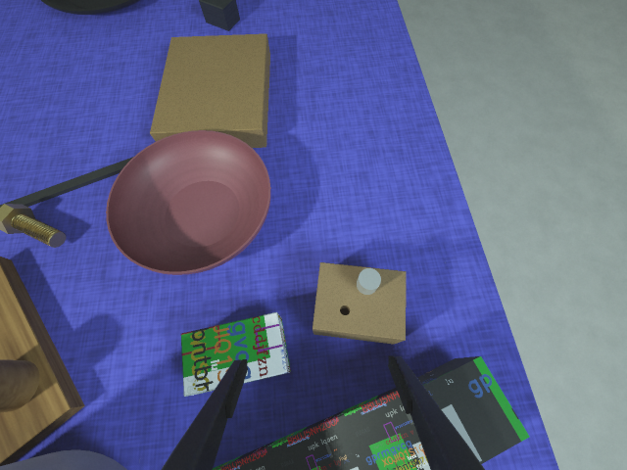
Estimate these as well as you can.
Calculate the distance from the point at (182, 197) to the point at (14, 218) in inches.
About 5.8 inches.
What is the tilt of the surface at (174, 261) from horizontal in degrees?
About 36°.
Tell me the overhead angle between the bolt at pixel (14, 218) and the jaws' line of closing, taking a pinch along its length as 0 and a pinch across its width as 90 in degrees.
About 26°.
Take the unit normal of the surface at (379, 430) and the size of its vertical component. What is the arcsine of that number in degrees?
About 69°.
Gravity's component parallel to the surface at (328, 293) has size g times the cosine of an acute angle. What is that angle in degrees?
About 90°.
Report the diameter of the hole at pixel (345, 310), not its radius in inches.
About 0.3 inches.
